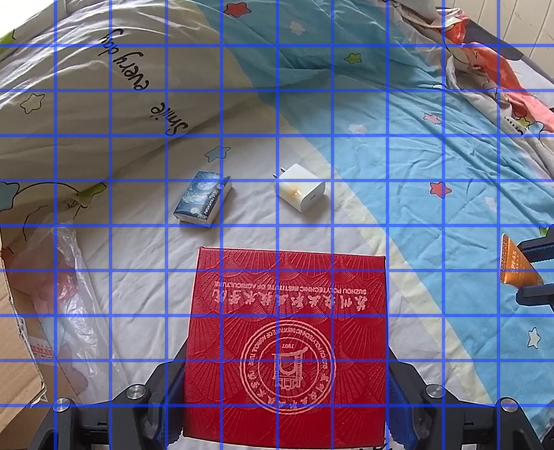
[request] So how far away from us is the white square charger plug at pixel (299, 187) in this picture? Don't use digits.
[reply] Thirty centimetres
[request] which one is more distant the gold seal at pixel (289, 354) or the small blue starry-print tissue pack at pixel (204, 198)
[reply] The small blue starry-print tissue pack
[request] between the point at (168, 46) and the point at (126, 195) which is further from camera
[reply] The point at (126, 195)
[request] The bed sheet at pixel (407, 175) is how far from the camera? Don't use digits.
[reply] Thirty-three centimetres
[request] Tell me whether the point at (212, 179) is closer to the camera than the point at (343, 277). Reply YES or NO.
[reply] NO
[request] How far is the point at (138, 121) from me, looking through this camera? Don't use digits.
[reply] Thirty-two centimetres
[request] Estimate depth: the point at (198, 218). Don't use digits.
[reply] Twenty-nine centimetres
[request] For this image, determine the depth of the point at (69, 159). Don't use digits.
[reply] Twenty-nine centimetres
